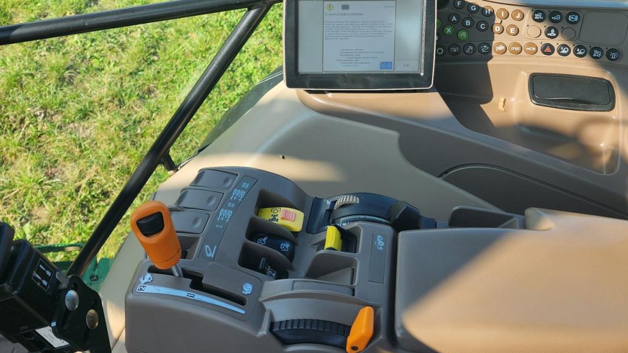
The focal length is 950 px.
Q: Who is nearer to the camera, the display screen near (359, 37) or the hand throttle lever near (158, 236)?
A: the hand throttle lever
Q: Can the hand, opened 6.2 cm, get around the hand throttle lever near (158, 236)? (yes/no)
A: yes
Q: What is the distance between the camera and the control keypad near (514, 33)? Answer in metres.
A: 1.438 m
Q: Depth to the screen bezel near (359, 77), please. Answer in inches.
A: 55.0 in
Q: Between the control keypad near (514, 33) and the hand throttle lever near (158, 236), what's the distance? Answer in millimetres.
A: 654 mm
